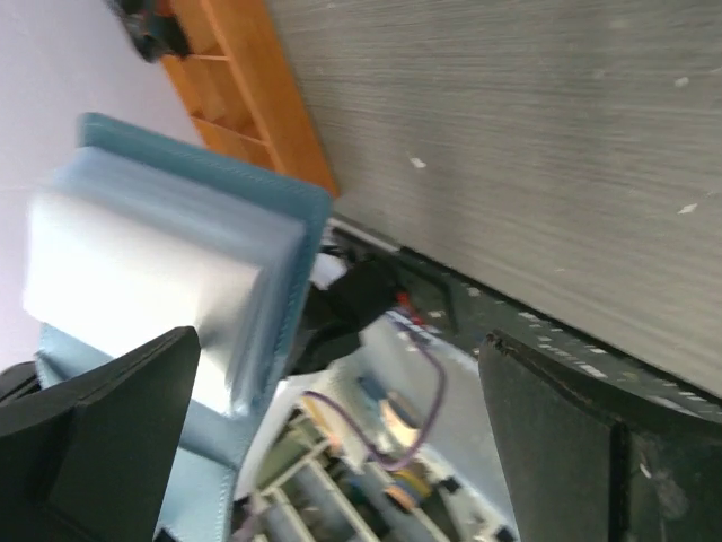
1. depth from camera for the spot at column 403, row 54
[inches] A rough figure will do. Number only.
12
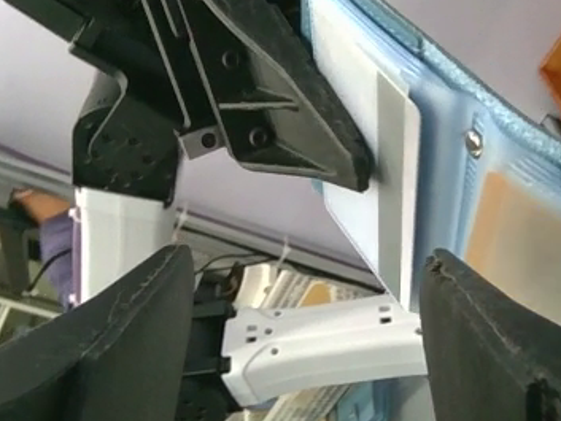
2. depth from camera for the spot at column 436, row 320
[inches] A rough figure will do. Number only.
5
